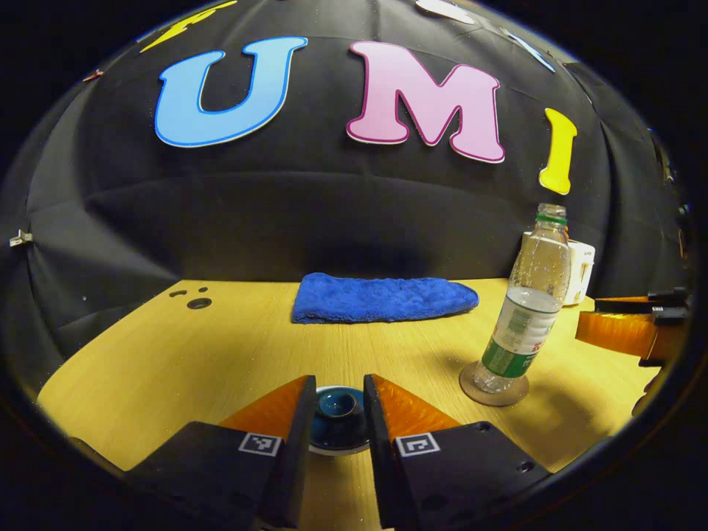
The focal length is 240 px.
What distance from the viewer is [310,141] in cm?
37.0

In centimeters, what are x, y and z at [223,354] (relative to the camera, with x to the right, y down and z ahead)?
(-17.9, 14.2, 26.8)

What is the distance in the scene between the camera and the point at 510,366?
0.18 m

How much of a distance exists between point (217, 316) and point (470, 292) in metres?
0.49

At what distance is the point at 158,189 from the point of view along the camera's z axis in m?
0.35

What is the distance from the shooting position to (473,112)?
35.0 centimetres

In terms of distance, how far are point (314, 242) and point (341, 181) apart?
5.96 inches

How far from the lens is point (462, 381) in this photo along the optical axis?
22.5 centimetres

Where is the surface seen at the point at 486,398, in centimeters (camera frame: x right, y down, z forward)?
(15.2, 16.5, 18.9)

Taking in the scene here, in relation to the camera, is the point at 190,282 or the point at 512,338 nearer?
the point at 512,338

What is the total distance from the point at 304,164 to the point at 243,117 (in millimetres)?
166

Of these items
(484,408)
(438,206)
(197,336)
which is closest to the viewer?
(484,408)

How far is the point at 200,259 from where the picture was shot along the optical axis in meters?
0.47

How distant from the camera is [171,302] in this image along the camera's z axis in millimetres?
404

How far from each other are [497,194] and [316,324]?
512 millimetres

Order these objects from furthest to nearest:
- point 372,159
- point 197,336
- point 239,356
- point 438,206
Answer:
point 438,206
point 372,159
point 197,336
point 239,356

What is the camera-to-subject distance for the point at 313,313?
38.0 cm

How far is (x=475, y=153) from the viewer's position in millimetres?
400

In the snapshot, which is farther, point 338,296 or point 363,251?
point 363,251

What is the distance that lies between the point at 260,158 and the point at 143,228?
35.7 centimetres

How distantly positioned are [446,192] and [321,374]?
1.455 feet

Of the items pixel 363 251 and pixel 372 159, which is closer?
pixel 372 159

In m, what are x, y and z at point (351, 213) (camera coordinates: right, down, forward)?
(-0.004, -0.117, 0.452)
